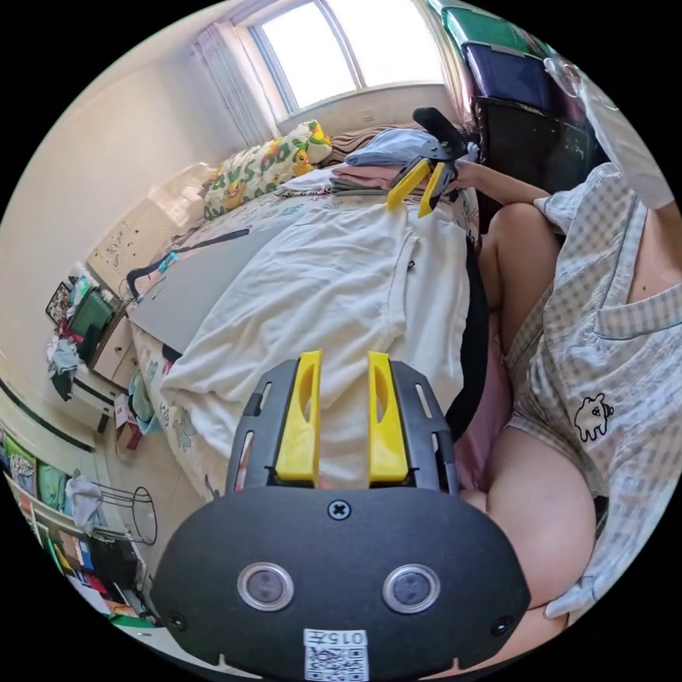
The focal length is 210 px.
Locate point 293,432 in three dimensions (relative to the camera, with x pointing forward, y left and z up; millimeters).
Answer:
(73, 18, -35)

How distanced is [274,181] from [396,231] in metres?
1.457

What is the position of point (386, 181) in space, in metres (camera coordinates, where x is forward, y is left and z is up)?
(0.554, -0.146, 0.534)

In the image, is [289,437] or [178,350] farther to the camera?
[178,350]

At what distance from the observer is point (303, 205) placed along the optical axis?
744 millimetres

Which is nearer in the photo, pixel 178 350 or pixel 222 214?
pixel 178 350

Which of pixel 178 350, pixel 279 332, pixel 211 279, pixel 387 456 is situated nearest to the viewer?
pixel 387 456

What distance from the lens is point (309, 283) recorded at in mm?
283

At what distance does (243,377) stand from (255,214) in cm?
106.8

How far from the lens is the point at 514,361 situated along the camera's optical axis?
0.392 meters

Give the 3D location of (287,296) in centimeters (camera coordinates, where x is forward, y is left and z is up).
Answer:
(28.3, 7.6, 6.3)

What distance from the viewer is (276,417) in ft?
0.255

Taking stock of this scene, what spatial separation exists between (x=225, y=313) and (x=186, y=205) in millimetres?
2590

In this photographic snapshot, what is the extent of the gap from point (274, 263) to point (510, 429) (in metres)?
0.582

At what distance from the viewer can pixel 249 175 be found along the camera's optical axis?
4.074 ft

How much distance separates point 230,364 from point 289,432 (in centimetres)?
23.5

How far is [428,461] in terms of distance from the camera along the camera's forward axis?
61 mm

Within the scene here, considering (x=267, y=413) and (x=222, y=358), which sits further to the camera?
(x=222, y=358)

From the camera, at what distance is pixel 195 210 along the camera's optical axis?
1.768m

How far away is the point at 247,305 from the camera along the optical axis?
1.022 feet

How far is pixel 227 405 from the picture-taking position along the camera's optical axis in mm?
240

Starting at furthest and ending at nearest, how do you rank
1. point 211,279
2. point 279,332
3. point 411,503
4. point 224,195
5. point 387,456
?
point 224,195
point 211,279
point 279,332
point 387,456
point 411,503

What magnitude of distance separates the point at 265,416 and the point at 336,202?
0.784 meters
